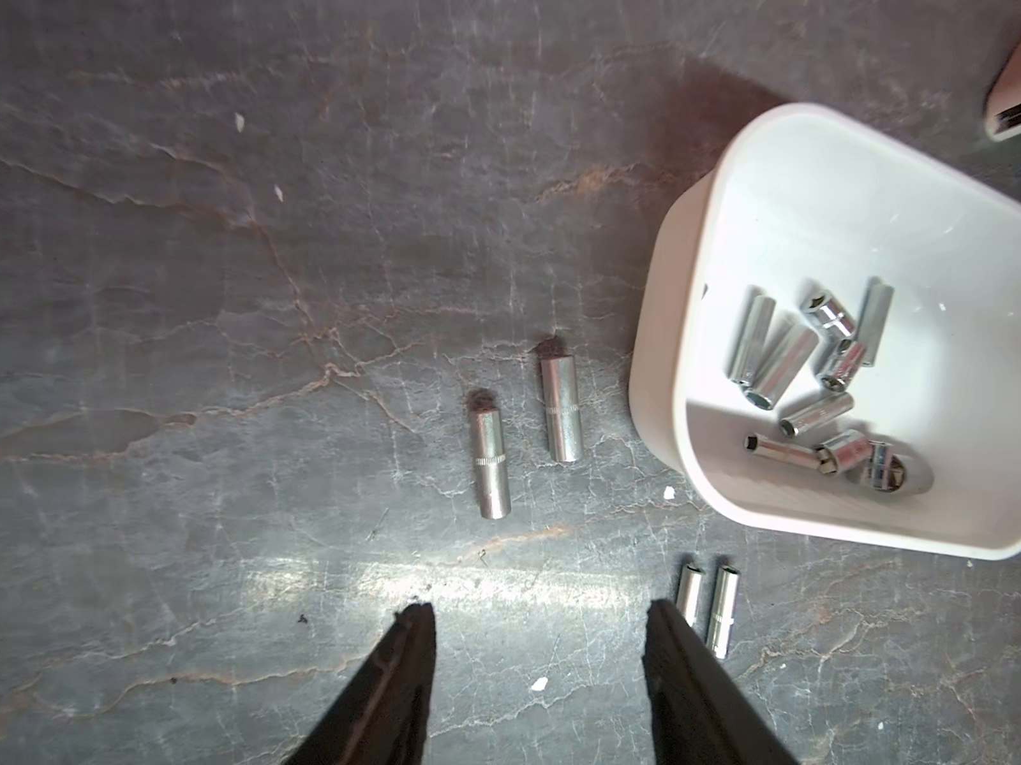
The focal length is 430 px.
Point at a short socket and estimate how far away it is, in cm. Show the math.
Pixel: (843, 364)
Opposite edges: (827, 389), (857, 342)
Size in the image = sqrt((857 - 827)^2 + (389 - 342)^2) = 56 px
Real size: about 3.2 cm
Distance = focal length * real size / size in the image = 430 * 3.2 / 56 = 24.6 cm
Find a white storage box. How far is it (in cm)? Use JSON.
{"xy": [821, 203], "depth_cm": 22.8}
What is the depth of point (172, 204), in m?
0.17
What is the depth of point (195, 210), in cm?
17.4
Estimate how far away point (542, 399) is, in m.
0.22
